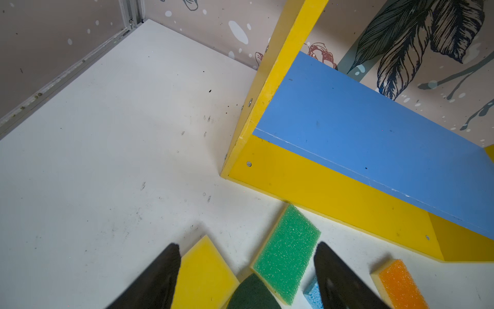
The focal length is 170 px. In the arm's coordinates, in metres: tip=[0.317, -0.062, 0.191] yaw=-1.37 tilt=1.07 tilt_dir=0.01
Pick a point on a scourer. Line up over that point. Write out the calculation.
Scourer: pixel (206, 280)
Going straight down, the gripper lands at: (204, 262)
Offset right in the image ≈ 0.005 m
Offset up in the image ≈ -0.017 m
Image right, in the arm's axes = (cos(yaw), sin(yaw)) = (cos(-1.37), sin(-1.37)) = (0.199, -0.980)
Image up, in the arm's axes = (-sin(yaw), cos(yaw)) = (0.980, 0.199)
Move = offset right × image right + offset up × image up = 0.005 × (0.199, -0.980) + (-0.017) × (0.980, 0.199) = (-0.016, -0.008) m
New position = tip + move = (0.317, -0.062) + (-0.016, -0.008) = (0.301, -0.070) m
Distance to move = √((-0.016)² + (-0.008)²) = 0.018 m
Already lined up (within 0.02 m)? 0.018 < 0.02, so yes
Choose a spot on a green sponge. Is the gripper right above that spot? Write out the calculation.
Green sponge: pixel (280, 263)
Going straight down, the gripper lands at: (204, 262)
Offset right in the image ≈ 0.110 m
Offset up in the image ≈ -0.001 m
Image right, in the arm's axes = (cos(yaw), sin(yaw)) = (cos(-1.37), sin(-1.37)) = (0.199, -0.980)
Image up, in the arm's axes = (-sin(yaw), cos(yaw)) = (0.980, 0.199)
Move = offset right × image right + offset up × image up = 0.110 × (0.199, -0.980) + (-0.001) × (0.980, 0.199) = (0.021, -0.108) m
New position = tip + move = (0.317, -0.062) + (0.021, -0.108) = (0.338, -0.170) m
Distance to move = √(0.021² + (-0.108)²) = 0.110 m
Lined up (within 0.02 m)? 0.110 ≥ 0.02, so no
